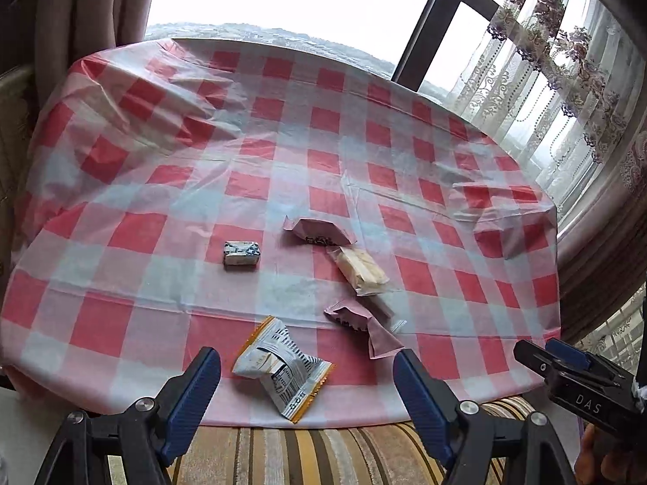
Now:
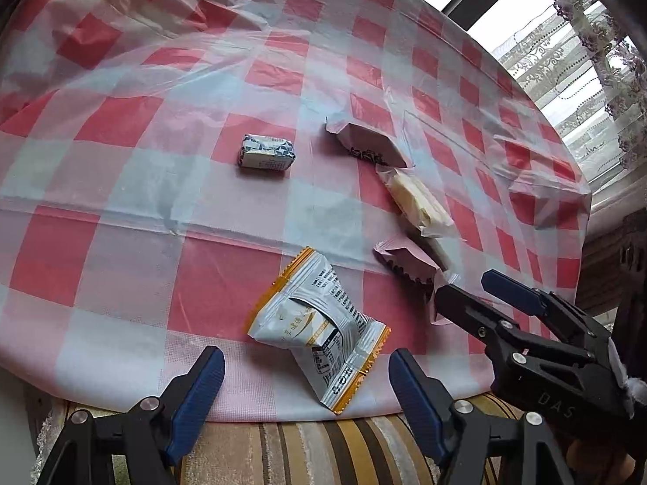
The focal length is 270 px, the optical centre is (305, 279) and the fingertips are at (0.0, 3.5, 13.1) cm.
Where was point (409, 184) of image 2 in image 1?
[352, 257]
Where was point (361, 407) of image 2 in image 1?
[314, 420]
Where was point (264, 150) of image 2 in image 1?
[238, 252]
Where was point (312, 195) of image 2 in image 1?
[275, 279]
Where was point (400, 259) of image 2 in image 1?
[345, 316]
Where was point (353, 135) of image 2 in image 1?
[305, 227]
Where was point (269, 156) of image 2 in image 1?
[242, 256]
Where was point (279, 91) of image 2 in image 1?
[250, 199]
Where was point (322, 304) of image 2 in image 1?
[276, 349]
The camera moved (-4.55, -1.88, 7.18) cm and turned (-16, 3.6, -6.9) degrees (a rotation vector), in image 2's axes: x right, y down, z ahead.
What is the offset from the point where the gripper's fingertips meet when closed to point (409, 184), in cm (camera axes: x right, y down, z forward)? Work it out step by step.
Match in image 1: (352, 257)
Lens distortion: too large to triangulate
Estimated depth: about 19.7 cm
Right of the camera: about 8.4 cm
Down from the camera: about -7.7 cm
Offset = (right, down, depth) - fingertips = (8.4, -7.7, 19.7) - (0.0, 3.5, 13.1) = (8.4, -11.2, 6.6) cm
Between the fingers? no
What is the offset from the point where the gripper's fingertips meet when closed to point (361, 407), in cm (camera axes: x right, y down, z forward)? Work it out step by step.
Match in image 1: (314, 420)
Lens distortion: too large to triangulate
Estimated depth: about 13.6 cm
Right of the camera: about 3.1 cm
Down from the camera: about 7.1 cm
Offset = (right, down, depth) - fingertips = (3.1, 7.1, 13.6) - (0.0, 3.5, 13.1) = (3.1, 3.6, 0.5) cm
Between the fingers? no
